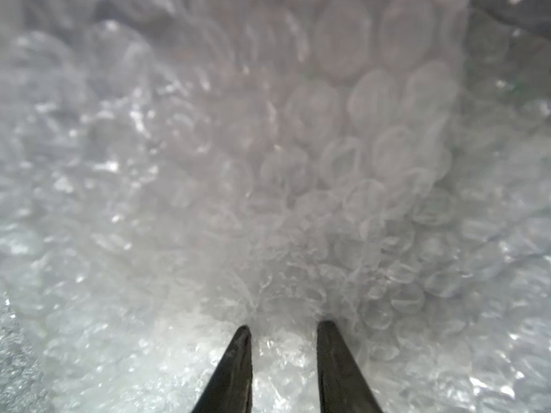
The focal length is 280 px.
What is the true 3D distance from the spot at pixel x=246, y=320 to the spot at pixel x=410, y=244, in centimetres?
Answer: Looks like 6.3 cm.
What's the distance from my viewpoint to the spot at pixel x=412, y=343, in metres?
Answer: Somewhere near 0.090 m.
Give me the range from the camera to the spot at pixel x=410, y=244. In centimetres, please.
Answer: Its depth is about 8.1 cm.
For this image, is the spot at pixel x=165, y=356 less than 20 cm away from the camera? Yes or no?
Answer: yes
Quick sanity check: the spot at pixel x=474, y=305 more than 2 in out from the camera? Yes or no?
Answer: yes
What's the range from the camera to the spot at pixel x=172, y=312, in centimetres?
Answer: The camera is 11.2 cm from the spot at pixel x=172, y=312.
